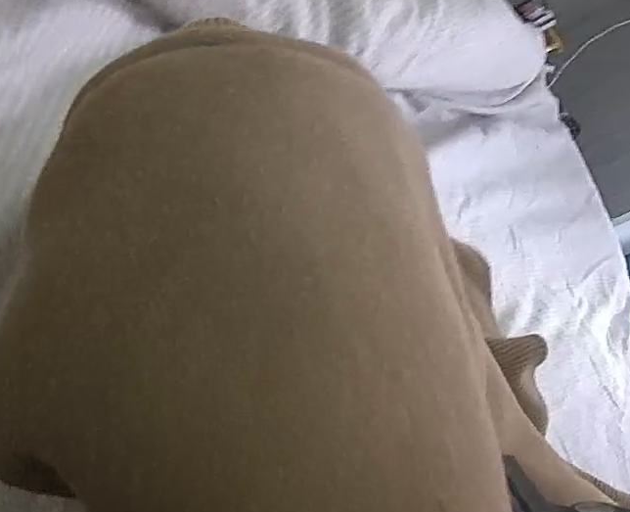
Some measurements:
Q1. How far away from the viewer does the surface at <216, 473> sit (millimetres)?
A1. 84 millimetres.

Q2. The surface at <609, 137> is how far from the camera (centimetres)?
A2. 160.2 centimetres.

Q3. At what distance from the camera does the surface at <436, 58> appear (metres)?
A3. 0.544 metres.

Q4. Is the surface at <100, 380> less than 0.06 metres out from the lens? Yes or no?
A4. No.

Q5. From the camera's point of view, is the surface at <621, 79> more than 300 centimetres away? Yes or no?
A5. No.

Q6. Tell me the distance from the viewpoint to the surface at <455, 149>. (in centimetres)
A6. 67.2 centimetres.

